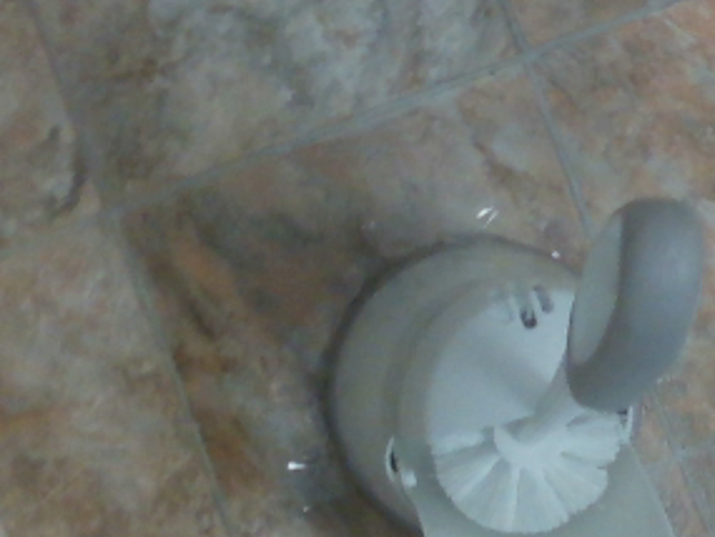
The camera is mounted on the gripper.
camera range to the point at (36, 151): 58 centimeters
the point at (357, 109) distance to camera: 59 centimeters
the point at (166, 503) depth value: 57 centimeters
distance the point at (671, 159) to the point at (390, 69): 12 centimeters
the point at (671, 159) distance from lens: 59 centimeters
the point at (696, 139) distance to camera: 59 centimeters
